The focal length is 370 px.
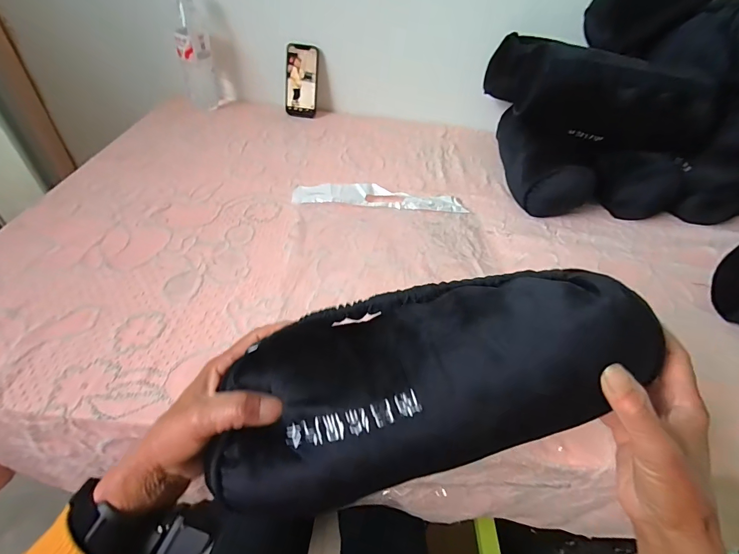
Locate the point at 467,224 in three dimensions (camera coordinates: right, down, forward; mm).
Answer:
(164, -89, 616)

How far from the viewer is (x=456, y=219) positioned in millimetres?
620

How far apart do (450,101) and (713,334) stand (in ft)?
2.617

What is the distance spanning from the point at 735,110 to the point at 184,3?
0.981 m

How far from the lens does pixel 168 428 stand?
10.04 inches

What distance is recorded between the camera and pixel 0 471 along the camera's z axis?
510 millimetres

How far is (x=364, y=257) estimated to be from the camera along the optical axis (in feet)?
1.759

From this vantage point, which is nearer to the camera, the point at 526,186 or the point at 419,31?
the point at 526,186

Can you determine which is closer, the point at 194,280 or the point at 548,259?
the point at 194,280

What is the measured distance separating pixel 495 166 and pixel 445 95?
13.69 inches

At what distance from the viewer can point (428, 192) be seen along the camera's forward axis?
68.6 centimetres

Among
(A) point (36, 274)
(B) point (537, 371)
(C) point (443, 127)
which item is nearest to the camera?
(B) point (537, 371)

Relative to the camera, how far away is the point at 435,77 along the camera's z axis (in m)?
0.984

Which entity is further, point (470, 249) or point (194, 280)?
point (470, 249)

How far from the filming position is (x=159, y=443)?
254 mm

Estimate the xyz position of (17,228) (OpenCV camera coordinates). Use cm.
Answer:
(-49.7, -6.8, 52.0)

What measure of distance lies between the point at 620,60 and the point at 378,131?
1.503 ft

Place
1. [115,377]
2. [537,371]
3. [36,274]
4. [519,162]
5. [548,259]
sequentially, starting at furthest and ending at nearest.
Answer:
1. [519,162]
2. [548,259]
3. [36,274]
4. [115,377]
5. [537,371]

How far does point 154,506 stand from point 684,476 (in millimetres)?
351

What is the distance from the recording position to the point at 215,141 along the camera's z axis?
0.758 m

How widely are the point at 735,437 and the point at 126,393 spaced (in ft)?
2.079

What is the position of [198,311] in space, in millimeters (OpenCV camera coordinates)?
(-210, 43, 450)

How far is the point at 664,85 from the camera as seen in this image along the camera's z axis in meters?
0.543
